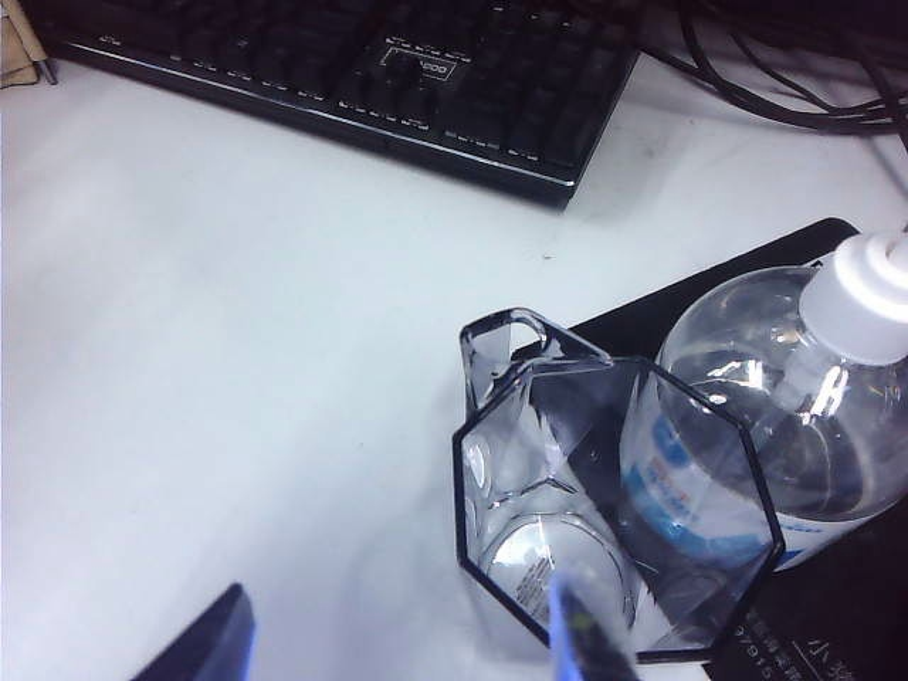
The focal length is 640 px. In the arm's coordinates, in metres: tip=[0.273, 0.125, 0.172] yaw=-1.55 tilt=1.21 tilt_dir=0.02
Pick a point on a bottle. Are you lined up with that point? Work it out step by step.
Bottle: at (795, 410)
Spot straight below the gripper: below the image
Offset right in the image: about 0.102 m
Offset up in the image: about 0.070 m
Image right, in the arm's axes = (cos(yaw), sin(yaw)) = (cos(-1.55), sin(-1.55)) = (0.021, -1.000)
Image up, in the arm's axes = (-sin(yaw), cos(yaw)) = (1.000, 0.021)
Move = offset right * image right + offset up * image up = 0.102 * (0.021, -1.000) + 0.070 * (1.000, 0.021) = (0.072, -0.101) m
Goal = tip + move = (0.273, 0.125) + (0.072, -0.101) = (0.345, 0.024) m
Length of the move = sqrt(0.072^2 + (-0.101)^2) = 0.124 m
Lined up (within 0.02 m)? 0.124 >= 0.02, so no
